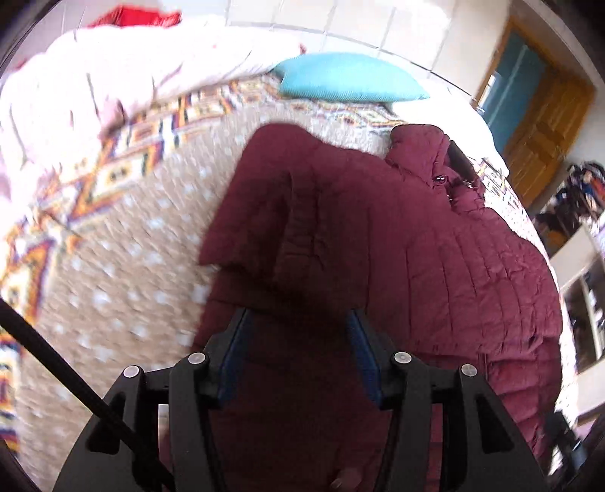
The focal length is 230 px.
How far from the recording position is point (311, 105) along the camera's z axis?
0.503m

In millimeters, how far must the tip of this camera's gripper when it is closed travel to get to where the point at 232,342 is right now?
54

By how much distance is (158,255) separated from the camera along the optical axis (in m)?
0.178

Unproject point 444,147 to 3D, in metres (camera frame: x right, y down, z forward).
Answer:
(0.268, -0.198, 0.345)

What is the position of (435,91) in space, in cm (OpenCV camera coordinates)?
(40.9, -49.2, 49.5)

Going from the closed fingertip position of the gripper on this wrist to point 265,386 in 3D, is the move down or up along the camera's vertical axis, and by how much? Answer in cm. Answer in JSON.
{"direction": "down", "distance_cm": 4.4}

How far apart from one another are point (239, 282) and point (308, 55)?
0.723 m

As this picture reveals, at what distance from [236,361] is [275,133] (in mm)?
216

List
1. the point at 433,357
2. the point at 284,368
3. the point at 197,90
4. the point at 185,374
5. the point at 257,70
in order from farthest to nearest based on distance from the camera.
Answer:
the point at 257,70
the point at 197,90
the point at 433,357
the point at 284,368
the point at 185,374

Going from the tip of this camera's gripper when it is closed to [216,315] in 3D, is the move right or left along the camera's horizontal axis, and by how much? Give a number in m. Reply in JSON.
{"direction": "left", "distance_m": 0.054}

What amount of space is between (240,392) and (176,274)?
0.109 metres

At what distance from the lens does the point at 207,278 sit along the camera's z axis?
0.579ft

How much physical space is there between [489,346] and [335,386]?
0.170m

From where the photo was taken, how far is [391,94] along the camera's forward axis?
1.664 feet

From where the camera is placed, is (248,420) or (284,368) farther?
(284,368)

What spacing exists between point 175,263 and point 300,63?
2.062ft

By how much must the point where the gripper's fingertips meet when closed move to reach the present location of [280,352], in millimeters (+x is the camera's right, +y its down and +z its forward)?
(-12, 26, 3)

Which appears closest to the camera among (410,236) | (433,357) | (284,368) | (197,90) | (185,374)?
(185,374)

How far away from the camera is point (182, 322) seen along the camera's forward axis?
0.151m

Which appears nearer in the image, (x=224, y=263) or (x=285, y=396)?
(x=285, y=396)

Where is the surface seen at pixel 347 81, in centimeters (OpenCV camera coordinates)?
(12.0, -44.5, 47.6)

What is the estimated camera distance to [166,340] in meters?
0.140

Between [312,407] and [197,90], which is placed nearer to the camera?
[312,407]

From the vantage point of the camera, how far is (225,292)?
5.79 inches

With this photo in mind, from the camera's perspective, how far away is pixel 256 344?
0.437 ft

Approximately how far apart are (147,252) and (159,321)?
0.224 ft

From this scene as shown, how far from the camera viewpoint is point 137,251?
6.89 inches
